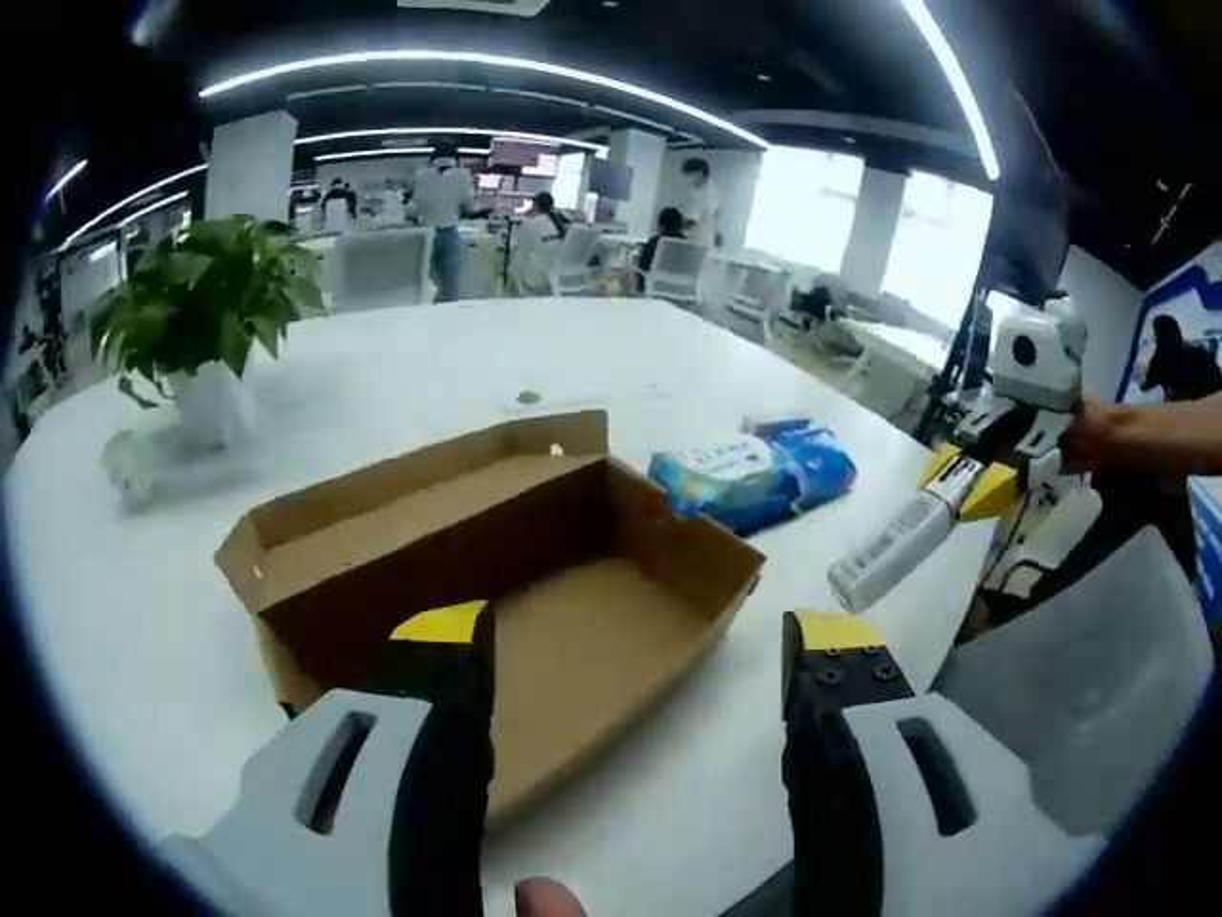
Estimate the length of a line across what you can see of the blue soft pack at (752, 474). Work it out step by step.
Physical size ≈ 10.5 cm
Endpoints: (741, 434), (768, 526)
Size in pixels = √((768 - 741)² + (526 - 434)²) = 96 px
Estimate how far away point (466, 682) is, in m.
0.07
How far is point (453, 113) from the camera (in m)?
3.93
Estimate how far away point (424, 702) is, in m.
0.06
